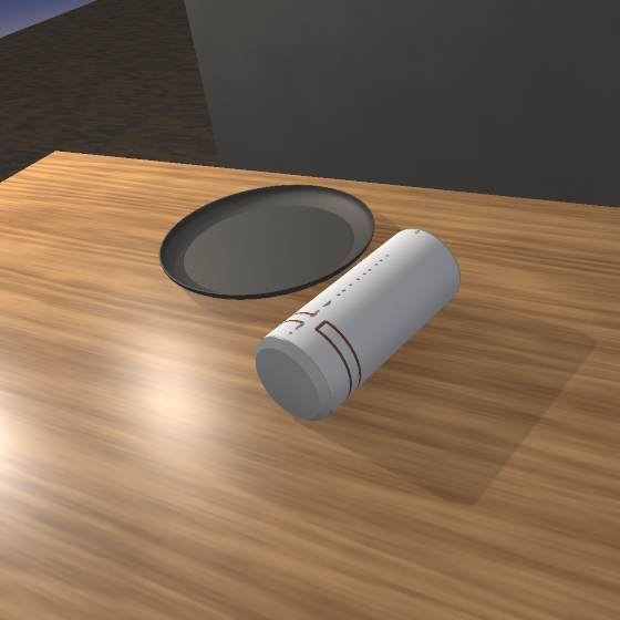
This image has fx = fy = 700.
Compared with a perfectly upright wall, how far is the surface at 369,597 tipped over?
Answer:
90 degrees.
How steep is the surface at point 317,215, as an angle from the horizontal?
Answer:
0 degrees.
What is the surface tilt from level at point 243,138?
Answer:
90 degrees.
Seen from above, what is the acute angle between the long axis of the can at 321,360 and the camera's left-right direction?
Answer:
50 degrees.
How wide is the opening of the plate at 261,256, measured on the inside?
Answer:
16 cm.
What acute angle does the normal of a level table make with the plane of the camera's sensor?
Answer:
35 degrees.
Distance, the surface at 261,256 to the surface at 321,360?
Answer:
19 cm.
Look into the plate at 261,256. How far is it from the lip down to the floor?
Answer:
1 cm.
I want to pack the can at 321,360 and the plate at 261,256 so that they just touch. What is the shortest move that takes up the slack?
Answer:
3 cm.
